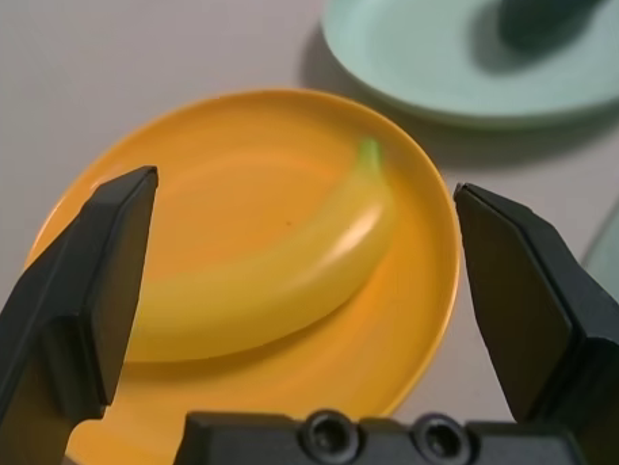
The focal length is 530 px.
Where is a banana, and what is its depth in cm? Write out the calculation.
Location: (240, 305)
Opposite edges: (134, 361), (391, 198)
Size in pixels = √((391 - 134)² + (361 - 198)²) = 304 px
True size ≈ 13.2 cm
Distance from the camera = focal length × true size / size in pixels = 530 × 13.2 / 304 = 23.0 cm
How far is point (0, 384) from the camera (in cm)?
6.5
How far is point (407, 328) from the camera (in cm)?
20.3
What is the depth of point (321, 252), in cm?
22.2
